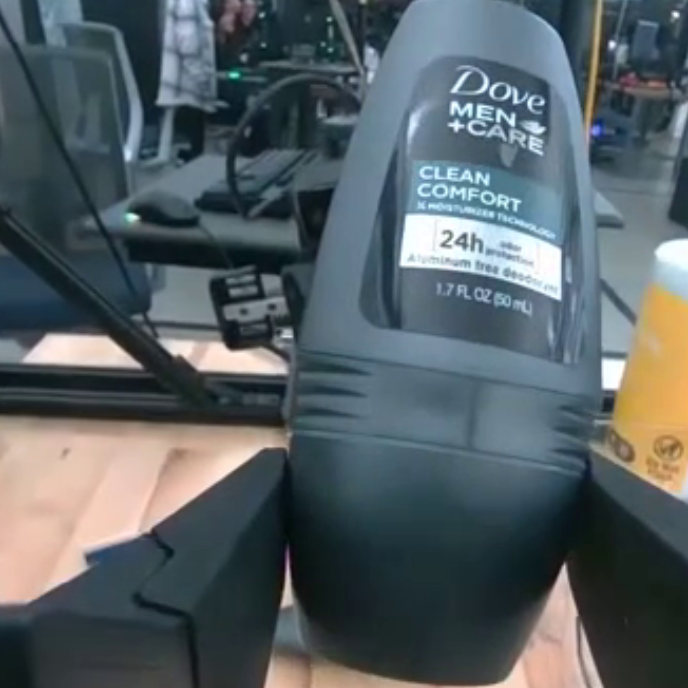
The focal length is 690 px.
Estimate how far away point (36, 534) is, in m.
0.507
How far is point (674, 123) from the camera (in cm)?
537.6
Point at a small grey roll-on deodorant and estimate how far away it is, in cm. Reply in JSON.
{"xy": [440, 332], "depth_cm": 9.3}
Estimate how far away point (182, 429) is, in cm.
64.9
